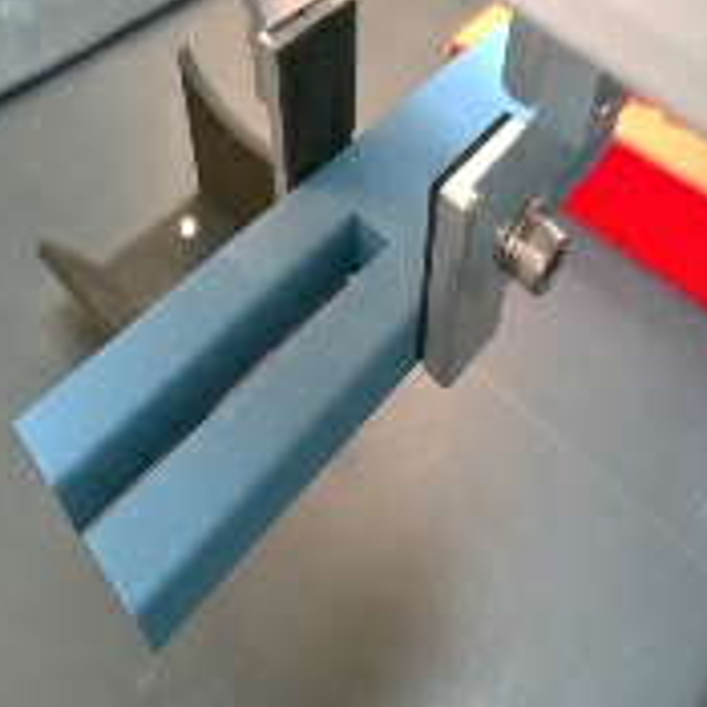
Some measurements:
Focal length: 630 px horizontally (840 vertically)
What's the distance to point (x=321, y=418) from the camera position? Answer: 12.3cm
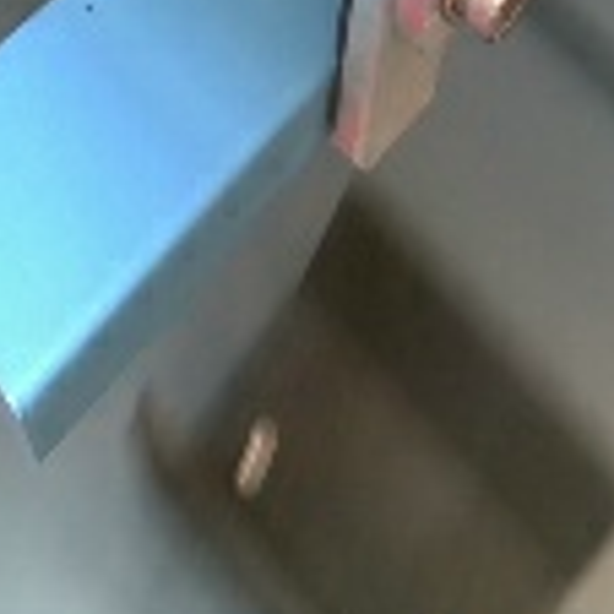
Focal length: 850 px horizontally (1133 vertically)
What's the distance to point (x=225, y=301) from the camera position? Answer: 32.6cm
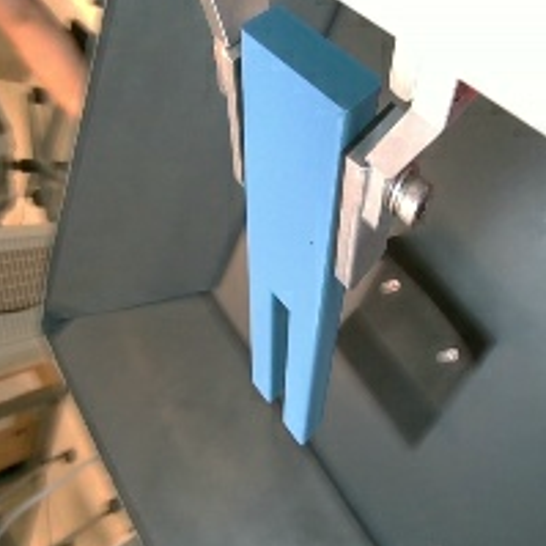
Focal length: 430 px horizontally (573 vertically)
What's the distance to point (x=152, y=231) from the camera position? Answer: 56.4cm
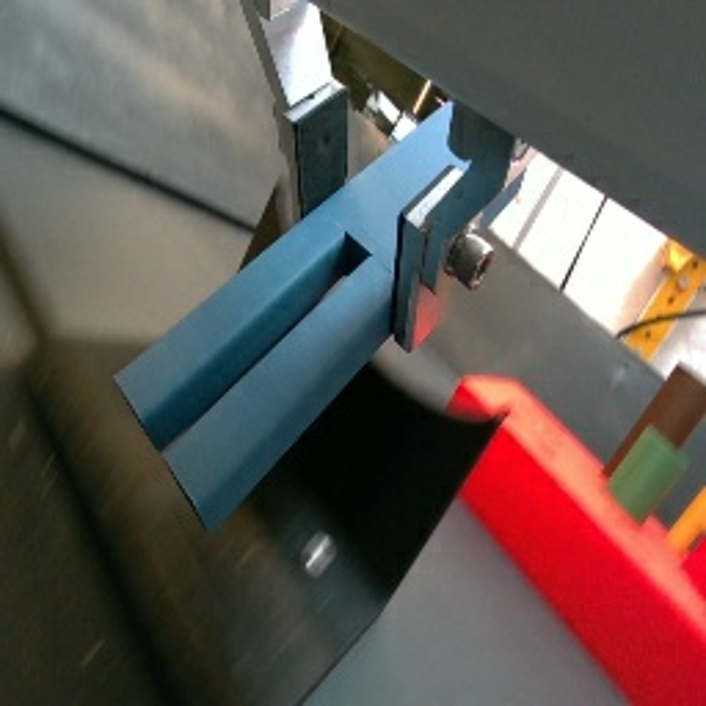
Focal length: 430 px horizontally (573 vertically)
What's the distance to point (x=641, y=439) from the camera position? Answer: 32.8cm
